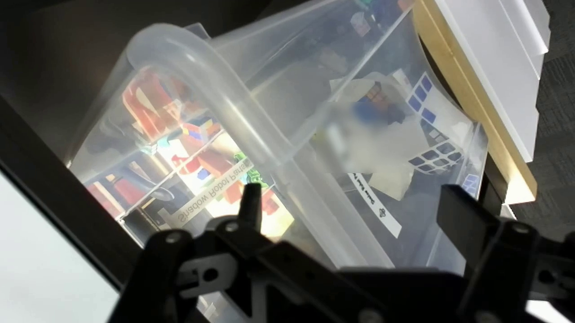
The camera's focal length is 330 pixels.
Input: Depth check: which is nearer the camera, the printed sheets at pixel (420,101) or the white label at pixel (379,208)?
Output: the white label
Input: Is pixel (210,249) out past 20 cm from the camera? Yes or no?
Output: no
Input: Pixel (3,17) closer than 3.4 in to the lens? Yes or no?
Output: no
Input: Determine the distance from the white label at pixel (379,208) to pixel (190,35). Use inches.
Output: 6.5 in
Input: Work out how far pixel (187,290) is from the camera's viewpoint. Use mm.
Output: 110 mm
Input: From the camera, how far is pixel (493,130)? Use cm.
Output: 40.6 cm
